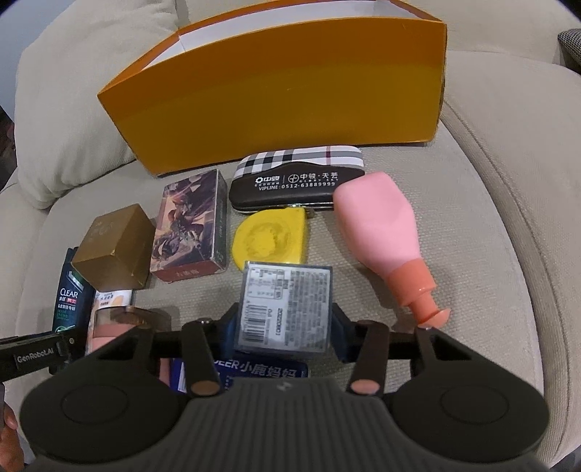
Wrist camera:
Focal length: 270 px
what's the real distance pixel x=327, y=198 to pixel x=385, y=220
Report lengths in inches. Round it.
Looks like 2 inches.
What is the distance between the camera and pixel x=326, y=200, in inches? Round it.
About 7 inches.
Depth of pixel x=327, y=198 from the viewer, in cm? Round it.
19 centimeters.
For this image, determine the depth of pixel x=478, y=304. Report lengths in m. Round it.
It's about 0.15 meters away.
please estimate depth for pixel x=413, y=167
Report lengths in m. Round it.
It's about 0.21 meters away.
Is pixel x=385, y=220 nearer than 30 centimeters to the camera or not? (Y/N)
Y.
